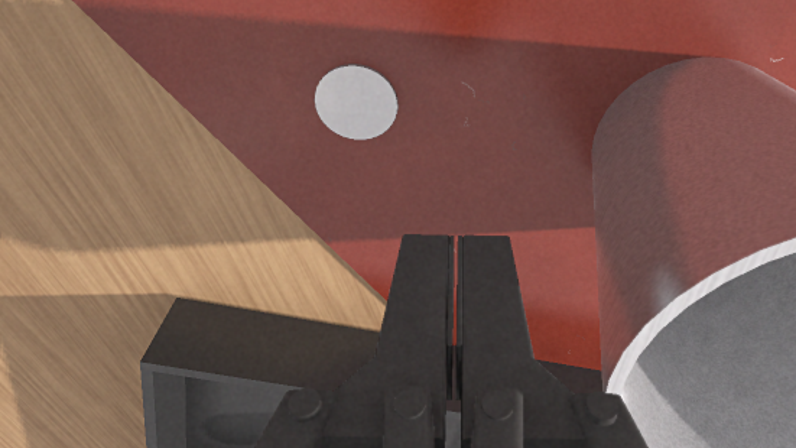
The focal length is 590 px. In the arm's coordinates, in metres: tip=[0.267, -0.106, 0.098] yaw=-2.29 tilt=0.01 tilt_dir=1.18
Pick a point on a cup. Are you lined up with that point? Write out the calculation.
Cup: pixel (783, 331)
Going straight down, the gripper lands at: (460, 111)
Offset right in the image ~ 0.091 m
Offset up in the image ~ -0.040 m
Image right, in the arm's axes = (cos(yaw), sin(yaw)) = (cos(-2.29), sin(-2.29)) = (-0.659, -0.752)
Image up, in the arm's axes = (-sin(yaw), cos(yaw)) = (0.752, -0.659)
Move = offset right * image right + offset up * image up = 0.091 * (-0.659, -0.752) + (-0.040) * (0.752, -0.659) = (-0.090, -0.042) m
Target = tip + move = (0.267, -0.106) + (-0.090, -0.042) = (0.177, -0.148) m
Distance to move = sqrt((-0.090)**2 + (-0.042)**2) = 0.099 m
Lined up (within 0.02 m)? 0.099 >= 0.02, so no
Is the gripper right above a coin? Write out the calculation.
Coin: pixel (356, 101)
Going straight down, the gripper lands at: (460, 111)
Offset right in the image ~ -0.032 m
Offset up in the image ~ 0.004 m
Image right, in the arm's axes = (cos(yaw), sin(yaw)) = (cos(-2.29), sin(-2.29)) = (-0.659, -0.752)
Image up, in the arm's axes = (-sin(yaw), cos(yaw)) = (0.752, -0.659)
Move = offset right * image right + offset up * image up = -0.032 * (-0.659, -0.752) + 0.004 * (0.752, -0.659) = (0.024, 0.021) m
Target = tip + move = (0.267, -0.106) + (0.024, 0.021) = (0.291, -0.085) m
Distance to move = sqrt(0.024**2 + 0.021**2) = 0.032 m
Lined up (within 0.02 m)? 0.032 >= 0.02, so no
